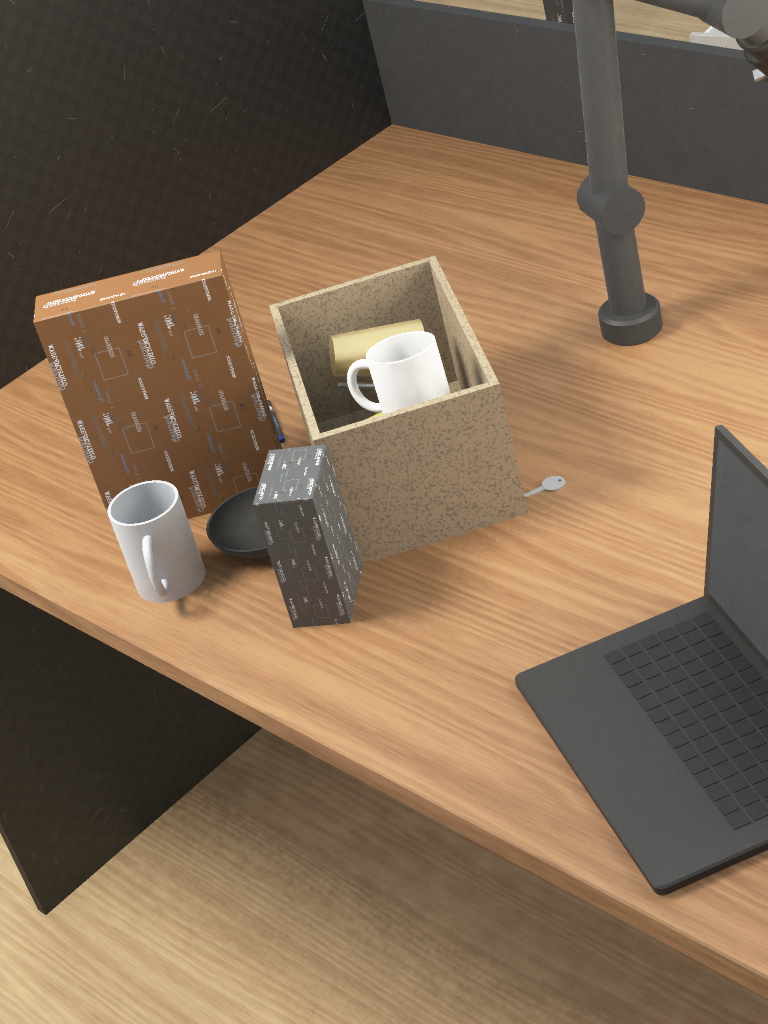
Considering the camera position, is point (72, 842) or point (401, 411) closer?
point (401, 411)

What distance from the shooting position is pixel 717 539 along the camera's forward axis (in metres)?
1.801

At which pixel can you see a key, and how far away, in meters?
[548, 486], 2.071 meters

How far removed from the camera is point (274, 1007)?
8.582 feet

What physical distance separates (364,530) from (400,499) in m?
0.052

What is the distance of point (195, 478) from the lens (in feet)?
7.046

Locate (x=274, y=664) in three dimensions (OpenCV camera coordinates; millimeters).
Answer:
(-112, 156, 1939)

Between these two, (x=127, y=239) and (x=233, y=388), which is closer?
(x=233, y=388)

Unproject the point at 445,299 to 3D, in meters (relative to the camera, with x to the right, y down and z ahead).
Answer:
(0.069, -0.239, 2.133)

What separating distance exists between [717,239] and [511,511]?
1.915ft

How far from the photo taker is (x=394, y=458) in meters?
1.971

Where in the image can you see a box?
(308, 536)

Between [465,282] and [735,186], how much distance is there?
1.229 ft

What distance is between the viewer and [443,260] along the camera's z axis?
2.526m

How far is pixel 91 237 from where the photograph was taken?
2.550 meters

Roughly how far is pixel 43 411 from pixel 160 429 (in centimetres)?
39.1

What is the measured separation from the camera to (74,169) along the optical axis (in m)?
2.499

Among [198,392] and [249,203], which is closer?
[198,392]

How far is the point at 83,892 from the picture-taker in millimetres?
2873
